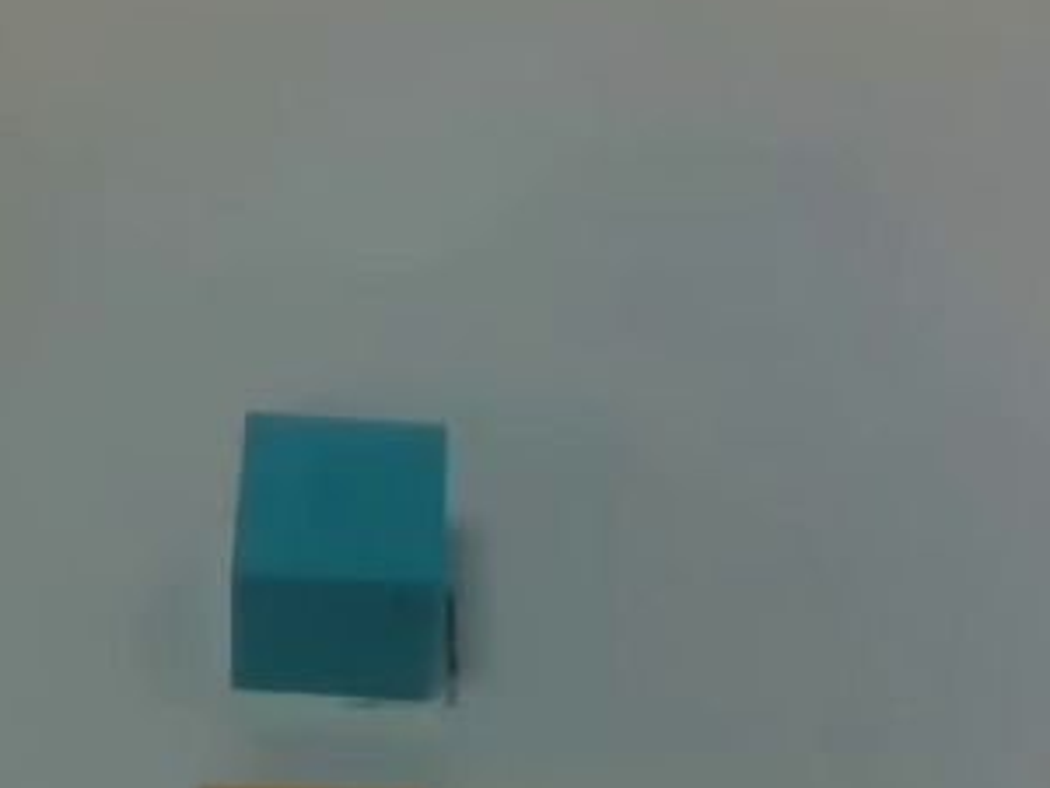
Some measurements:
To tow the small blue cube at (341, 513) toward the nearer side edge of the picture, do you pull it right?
no
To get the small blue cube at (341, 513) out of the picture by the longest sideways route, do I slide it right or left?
right
